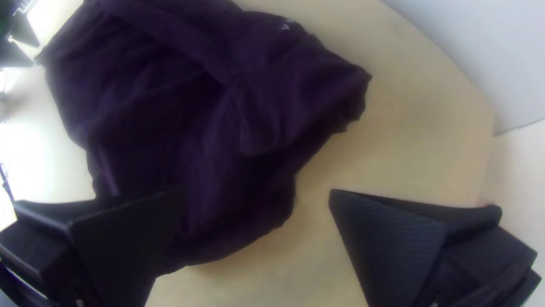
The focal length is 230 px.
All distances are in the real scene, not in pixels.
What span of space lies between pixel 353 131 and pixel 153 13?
359mm

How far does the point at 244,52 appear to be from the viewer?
0.248 metres

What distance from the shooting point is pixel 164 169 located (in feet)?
0.817

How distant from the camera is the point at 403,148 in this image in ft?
0.981

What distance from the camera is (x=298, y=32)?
9.86 inches

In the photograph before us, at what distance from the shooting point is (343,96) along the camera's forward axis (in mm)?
224

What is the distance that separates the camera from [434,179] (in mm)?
297

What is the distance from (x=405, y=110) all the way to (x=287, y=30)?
0.211 metres

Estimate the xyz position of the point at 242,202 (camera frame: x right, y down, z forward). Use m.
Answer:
(-0.032, 0.052, 0.242)

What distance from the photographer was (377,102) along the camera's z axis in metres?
0.305

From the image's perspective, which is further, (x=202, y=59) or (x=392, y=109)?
(x=392, y=109)

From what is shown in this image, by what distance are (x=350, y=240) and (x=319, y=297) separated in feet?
0.773

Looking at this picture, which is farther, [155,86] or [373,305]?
[155,86]

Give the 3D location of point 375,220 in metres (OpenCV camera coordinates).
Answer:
(0.035, 0.024, 0.072)

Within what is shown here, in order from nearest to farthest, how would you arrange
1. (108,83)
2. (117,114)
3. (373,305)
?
(373,305), (117,114), (108,83)

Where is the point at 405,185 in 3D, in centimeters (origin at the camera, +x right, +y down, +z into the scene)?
(19.2, 4.9, 29.2)

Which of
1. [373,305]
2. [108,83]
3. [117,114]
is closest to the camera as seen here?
[373,305]

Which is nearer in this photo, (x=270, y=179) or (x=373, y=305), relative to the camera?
(x=373, y=305)

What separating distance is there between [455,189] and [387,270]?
0.361 metres

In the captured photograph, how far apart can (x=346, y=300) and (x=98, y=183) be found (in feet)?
1.186

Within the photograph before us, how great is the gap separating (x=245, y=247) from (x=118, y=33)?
37.8cm

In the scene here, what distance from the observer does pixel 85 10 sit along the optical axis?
0.904 ft

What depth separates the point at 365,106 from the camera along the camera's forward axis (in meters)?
0.291
